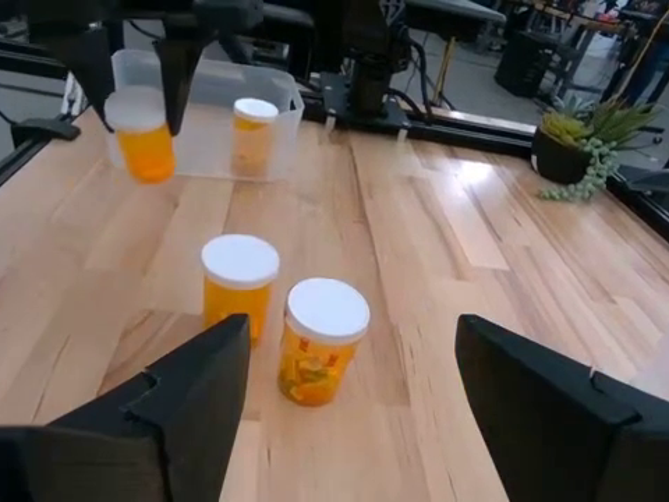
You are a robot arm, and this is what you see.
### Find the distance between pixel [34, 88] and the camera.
0.603 m

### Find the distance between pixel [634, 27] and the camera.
3.703 m

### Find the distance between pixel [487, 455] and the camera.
0.270 m

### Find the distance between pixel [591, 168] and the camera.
0.607 m

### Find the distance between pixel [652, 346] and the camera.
0.389 m

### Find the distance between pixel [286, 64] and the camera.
1.014 m

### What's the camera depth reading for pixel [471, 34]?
1.043 m

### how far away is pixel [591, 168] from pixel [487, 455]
0.477 m

